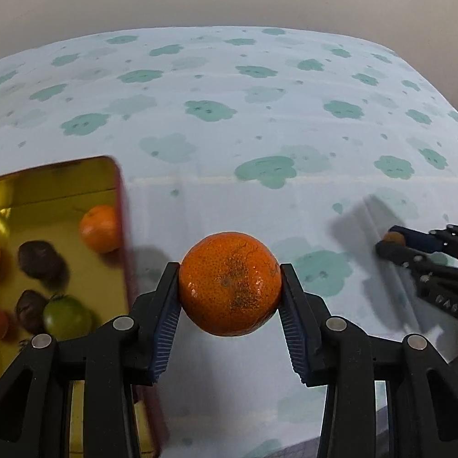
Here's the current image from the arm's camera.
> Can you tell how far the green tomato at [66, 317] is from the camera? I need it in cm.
15.6 cm
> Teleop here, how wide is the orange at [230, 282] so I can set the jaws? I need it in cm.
3.8 cm
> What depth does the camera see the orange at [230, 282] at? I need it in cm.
9.4 cm
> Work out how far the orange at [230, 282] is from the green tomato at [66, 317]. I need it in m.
0.138 m
